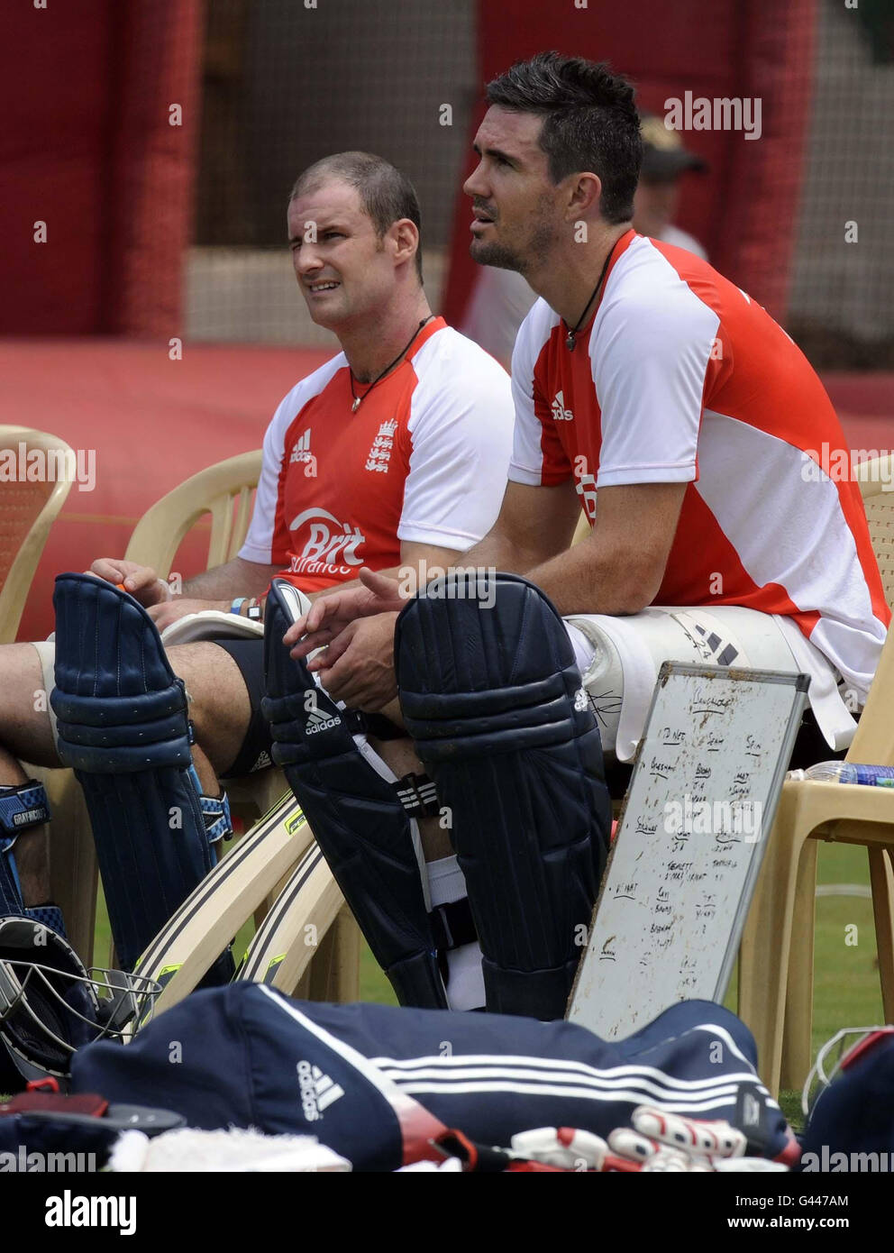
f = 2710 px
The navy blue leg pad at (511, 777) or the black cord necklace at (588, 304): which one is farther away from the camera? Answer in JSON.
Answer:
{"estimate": "black cord necklace"}
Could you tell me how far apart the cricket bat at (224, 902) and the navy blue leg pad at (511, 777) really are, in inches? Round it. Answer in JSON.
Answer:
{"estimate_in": 21}
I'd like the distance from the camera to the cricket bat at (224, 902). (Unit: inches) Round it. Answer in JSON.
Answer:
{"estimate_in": 129}
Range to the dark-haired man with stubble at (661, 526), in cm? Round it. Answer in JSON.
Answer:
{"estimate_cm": 315}
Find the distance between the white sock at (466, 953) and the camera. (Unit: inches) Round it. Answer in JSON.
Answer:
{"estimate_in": 122}
